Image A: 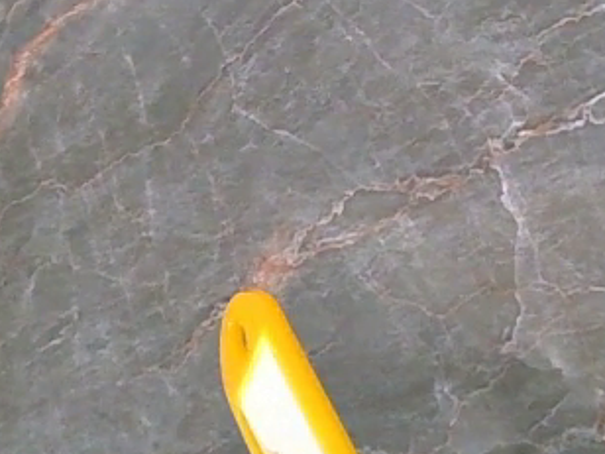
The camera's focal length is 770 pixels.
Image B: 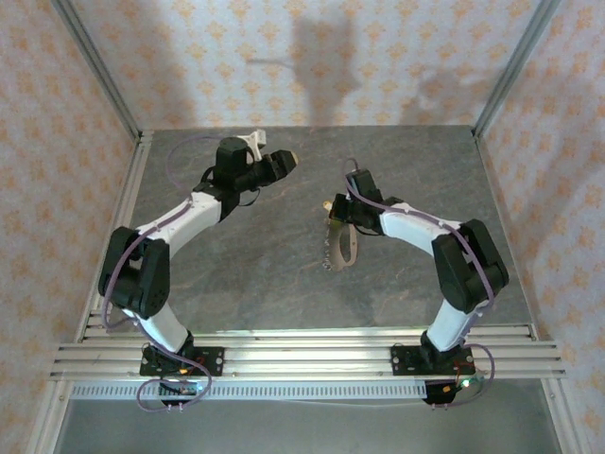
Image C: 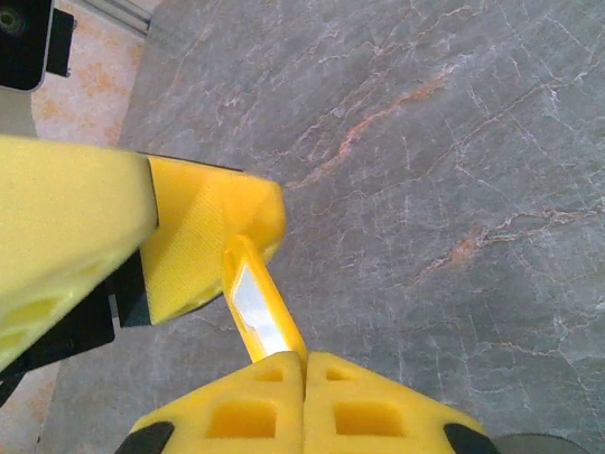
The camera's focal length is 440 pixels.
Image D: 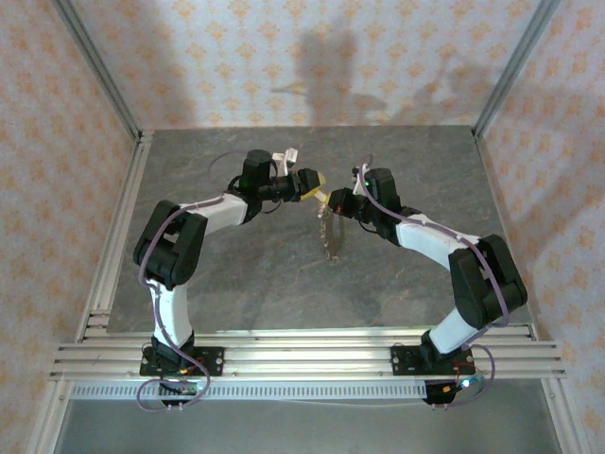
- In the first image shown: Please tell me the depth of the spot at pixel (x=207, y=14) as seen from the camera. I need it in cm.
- About 20.8cm.
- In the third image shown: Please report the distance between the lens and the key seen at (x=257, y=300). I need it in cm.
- About 10.5cm.
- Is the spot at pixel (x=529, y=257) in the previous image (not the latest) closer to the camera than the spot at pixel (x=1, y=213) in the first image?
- Yes.
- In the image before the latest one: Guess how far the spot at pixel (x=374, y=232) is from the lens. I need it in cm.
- About 25.6cm.
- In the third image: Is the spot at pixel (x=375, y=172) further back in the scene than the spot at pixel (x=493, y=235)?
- Yes.
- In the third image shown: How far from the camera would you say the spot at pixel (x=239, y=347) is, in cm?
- About 32.1cm.
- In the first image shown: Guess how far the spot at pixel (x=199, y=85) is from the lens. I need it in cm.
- About 20.6cm.
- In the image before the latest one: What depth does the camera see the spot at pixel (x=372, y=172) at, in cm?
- About 26.7cm.
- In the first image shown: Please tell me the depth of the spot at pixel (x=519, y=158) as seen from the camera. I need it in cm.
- About 15.8cm.
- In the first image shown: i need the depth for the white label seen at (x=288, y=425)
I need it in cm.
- About 10.4cm.
